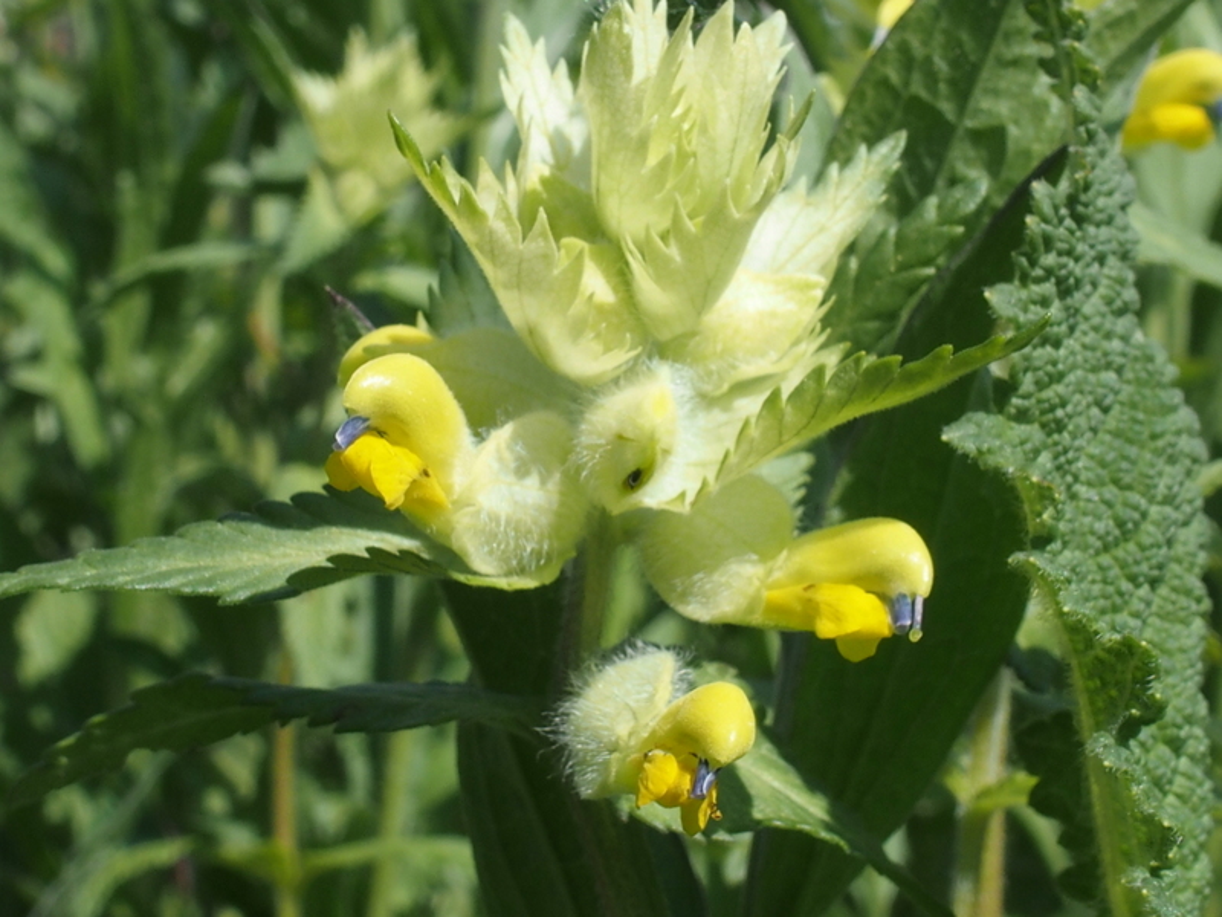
Q1. How far off is the serrated green leaf seen at (251, 711) from whoever took this picture? Answer in a sentence.
A1. In this image, the depth of the serrated green leaf seen at (251, 711) is roughly 6.2 inches.

Q2. Checking: how far is the yellow lower lip of flower seen at (387, 474) from my camera right now? Answer in a sentence.
A2. The z-distance from the camera to the yellow lower lip of flower seen at (387, 474) is 5.4 inches.

Q3. Next, the distance between the yellow lower lip of flower seen at (387, 474) and the yellow flower seen at (787, 570). Answer in a sentence.
A3. Going straight from the yellow lower lip of flower seen at (387, 474) to the yellow flower seen at (787, 570) covers 1.2 inches.

Q4. So how far away from us is the spot at (622, 341) in this picture? Answer in a sentence.
A4. The range from the camera to the spot at (622, 341) is 5.7 inches.

Q5. Is it the spot at (955, 486) or the spot at (532, 254) that's farther from the camera? Answer in a sentence.
A5. When the spot at (955, 486) and the spot at (532, 254) are compared by camera distance, the farther is the spot at (955, 486).

Q6. How far does the spot at (622, 341) sit from the serrated green leaf seen at (251, 711)? Answer in a sentence.
A6. Measured point to point, the serrated green leaf seen at (251, 711) and the spot at (622, 341) are 1.7 inches apart.

Q7. What distance is there between the spot at (532, 254) and the spot at (955, 486)? Answer in a sentence.
A7. In the real scene, the spot at (532, 254) and the spot at (955, 486) are separated by 1.8 inches, point to point.

